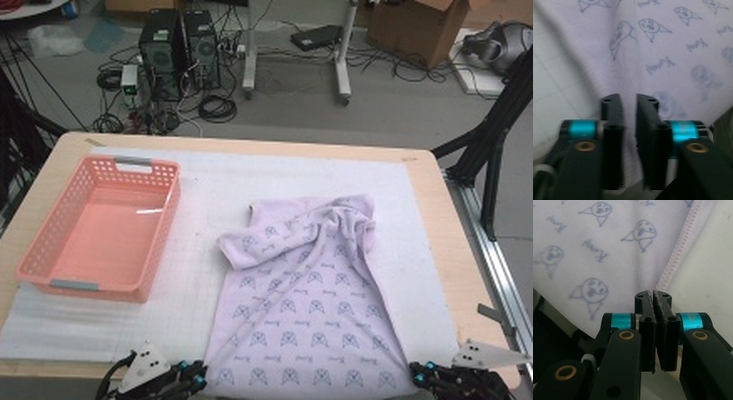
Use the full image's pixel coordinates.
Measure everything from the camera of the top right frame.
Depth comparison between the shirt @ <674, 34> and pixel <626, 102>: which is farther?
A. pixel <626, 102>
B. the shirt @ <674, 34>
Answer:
B
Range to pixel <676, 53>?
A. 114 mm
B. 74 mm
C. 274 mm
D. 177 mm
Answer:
D
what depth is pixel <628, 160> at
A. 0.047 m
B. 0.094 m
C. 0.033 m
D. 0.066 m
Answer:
B
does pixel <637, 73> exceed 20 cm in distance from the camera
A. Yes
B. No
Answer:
B
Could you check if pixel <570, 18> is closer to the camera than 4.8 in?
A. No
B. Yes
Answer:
A
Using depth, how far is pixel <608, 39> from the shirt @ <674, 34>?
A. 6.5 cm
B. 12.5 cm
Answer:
A
